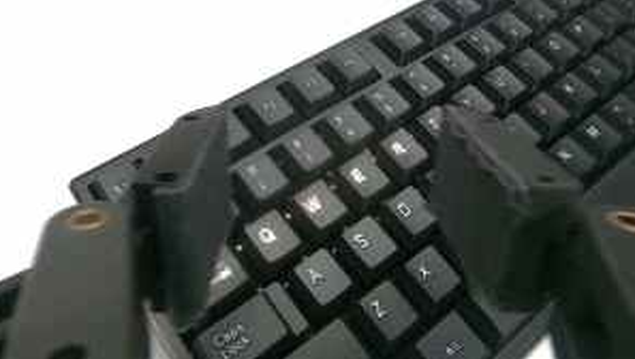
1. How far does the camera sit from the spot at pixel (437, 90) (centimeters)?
17.9
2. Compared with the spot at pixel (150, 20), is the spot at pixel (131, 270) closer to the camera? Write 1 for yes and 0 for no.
1
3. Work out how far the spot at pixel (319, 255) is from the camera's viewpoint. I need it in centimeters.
14.0
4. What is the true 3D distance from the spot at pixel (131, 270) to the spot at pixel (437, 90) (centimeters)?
14.2
